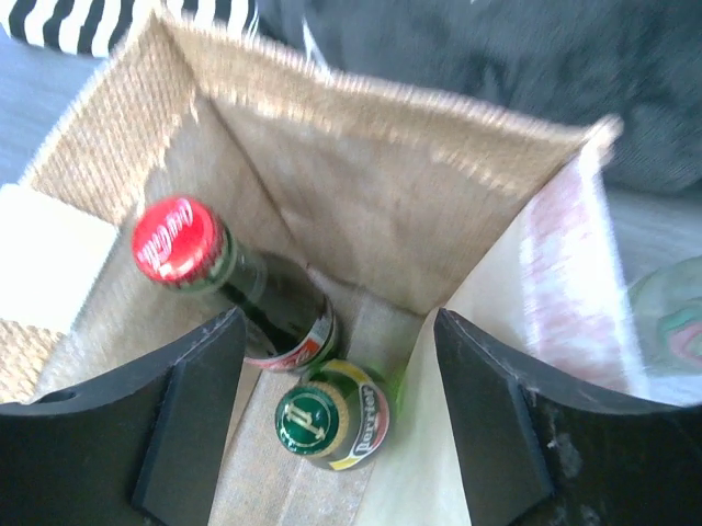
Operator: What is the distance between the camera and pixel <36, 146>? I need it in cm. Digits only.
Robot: 44.8
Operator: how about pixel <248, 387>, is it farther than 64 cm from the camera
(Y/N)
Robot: N
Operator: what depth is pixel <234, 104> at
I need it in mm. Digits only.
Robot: 159
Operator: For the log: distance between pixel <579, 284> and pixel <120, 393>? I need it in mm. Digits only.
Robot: 107
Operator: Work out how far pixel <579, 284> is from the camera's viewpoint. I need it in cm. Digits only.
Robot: 10.9
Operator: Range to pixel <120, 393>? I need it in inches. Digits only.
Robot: 3.0
